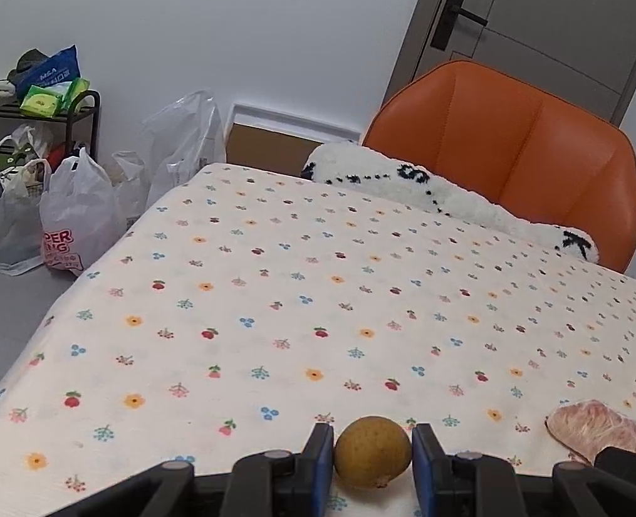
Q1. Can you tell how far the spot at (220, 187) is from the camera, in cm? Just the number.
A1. 36.7

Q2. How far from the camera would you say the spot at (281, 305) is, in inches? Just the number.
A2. 9.8

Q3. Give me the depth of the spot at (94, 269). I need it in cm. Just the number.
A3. 23.9

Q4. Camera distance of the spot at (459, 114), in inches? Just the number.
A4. 29.9

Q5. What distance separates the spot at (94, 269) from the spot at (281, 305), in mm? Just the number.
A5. 107

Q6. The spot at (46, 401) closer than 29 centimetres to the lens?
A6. yes

